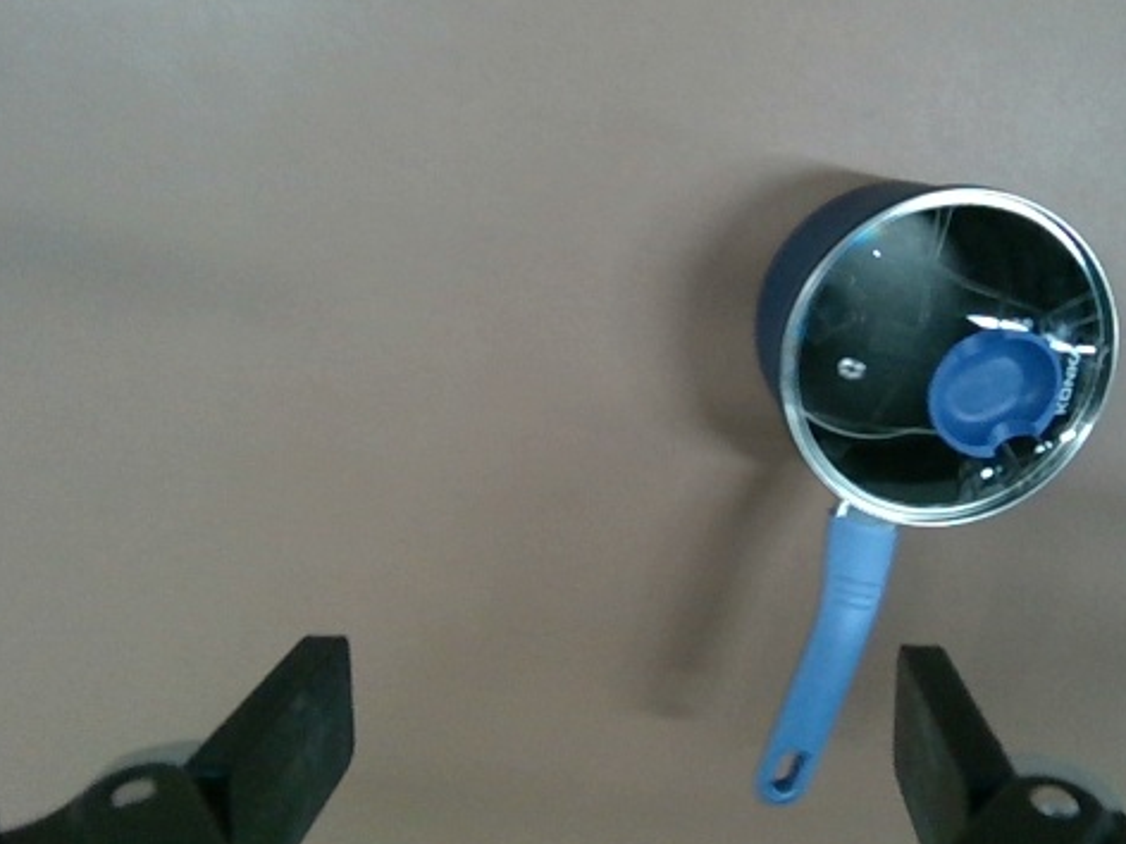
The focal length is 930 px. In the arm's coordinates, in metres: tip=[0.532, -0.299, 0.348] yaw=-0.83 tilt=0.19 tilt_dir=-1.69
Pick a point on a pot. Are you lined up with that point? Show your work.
Pot: at (867, 275)
Spot straight below the gripper: (581, 315)
Gap right in the image ~ 0.139 m
Gap up in the image ~ 0.026 m
Image right, in the arm's axes = (cos(yaw), sin(yaw)) = (cos(-0.83), sin(-0.83)) = (0.675, -0.738)
Image up, in the arm's axes = (-sin(yaw), cos(yaw)) = (0.738, 0.675)
Move = gap right * image right + gap up * image up = 0.139 * (0.675, -0.738) + 0.026 * (0.738, 0.675) = (0.113, -0.085) m
Goal = tip + move = (0.532, -0.299) + (0.113, -0.085) = (0.645, -0.384) m
Length of the move = sqrt(0.113**2 + (-0.085)**2) = 0.141 m
Lined up (within 0.02 m)? 0.141 >= 0.02, so no
